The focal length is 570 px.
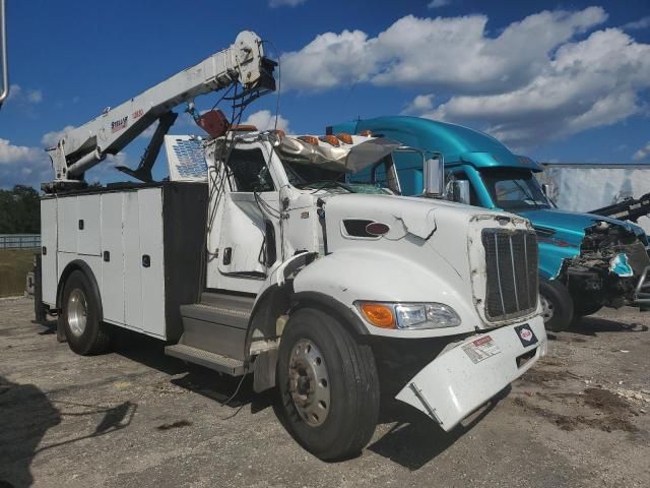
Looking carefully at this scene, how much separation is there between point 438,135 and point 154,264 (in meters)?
5.58

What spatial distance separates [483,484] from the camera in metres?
3.73

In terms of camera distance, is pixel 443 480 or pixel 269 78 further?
pixel 269 78

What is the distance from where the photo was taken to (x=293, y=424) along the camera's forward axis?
4277 millimetres

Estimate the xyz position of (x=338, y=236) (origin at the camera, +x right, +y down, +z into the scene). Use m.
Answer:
(0.11, -0.06, 4.64)

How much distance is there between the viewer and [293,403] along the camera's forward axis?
4.29 meters

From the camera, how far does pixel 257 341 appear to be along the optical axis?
4762mm

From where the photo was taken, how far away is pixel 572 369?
6.66 metres

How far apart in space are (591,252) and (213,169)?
19.7ft

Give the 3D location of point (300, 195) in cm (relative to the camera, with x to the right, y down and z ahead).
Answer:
(-22, -43, 506)

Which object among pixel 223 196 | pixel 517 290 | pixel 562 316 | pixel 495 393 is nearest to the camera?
pixel 495 393

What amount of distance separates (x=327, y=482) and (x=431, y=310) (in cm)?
134

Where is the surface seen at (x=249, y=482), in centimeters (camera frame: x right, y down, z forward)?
(-51, 160, 379)

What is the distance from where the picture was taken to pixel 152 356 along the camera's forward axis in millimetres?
7449

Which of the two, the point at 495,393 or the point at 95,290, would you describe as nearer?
the point at 495,393

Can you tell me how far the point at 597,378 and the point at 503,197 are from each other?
3713 mm

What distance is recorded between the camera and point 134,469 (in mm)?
4012

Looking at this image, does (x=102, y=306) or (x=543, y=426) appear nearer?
(x=543, y=426)

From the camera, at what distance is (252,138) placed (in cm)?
558

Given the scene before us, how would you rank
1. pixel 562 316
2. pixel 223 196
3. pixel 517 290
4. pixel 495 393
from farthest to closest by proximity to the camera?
1. pixel 562 316
2. pixel 223 196
3. pixel 517 290
4. pixel 495 393

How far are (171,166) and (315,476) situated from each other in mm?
3826

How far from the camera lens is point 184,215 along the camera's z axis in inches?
229

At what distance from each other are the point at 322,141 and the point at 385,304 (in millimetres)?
2439
